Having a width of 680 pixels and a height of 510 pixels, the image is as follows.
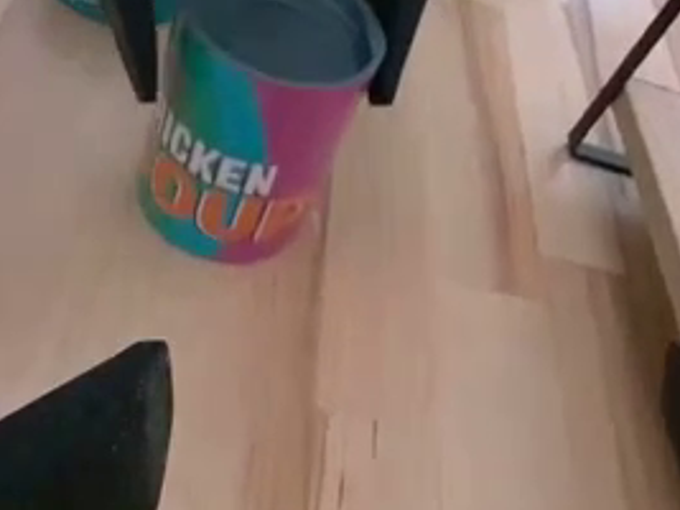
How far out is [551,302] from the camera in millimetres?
328

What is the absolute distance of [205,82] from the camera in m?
0.238

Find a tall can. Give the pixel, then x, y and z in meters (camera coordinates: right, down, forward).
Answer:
[258,95], at (-0.023, -0.046, 0.235)

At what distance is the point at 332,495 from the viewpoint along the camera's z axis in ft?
0.815

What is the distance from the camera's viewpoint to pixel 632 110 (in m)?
0.346

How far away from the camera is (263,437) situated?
25.3cm

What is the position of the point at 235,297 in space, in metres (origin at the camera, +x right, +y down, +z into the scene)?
(-0.035, 0.014, 0.280)

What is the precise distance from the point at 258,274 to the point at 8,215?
84 mm

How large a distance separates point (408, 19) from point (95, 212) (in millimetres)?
123

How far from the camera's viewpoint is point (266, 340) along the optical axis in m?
0.274

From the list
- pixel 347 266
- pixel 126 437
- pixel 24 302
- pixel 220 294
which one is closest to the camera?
pixel 126 437

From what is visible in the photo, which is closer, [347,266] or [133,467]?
[133,467]

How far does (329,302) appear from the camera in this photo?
0.292m

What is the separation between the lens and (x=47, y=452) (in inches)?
2.91

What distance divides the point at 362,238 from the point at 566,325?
0.087 metres

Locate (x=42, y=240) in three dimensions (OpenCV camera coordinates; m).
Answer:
(-0.096, -0.005, 0.268)

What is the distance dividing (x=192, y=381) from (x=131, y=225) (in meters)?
0.062

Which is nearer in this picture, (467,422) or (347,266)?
(467,422)
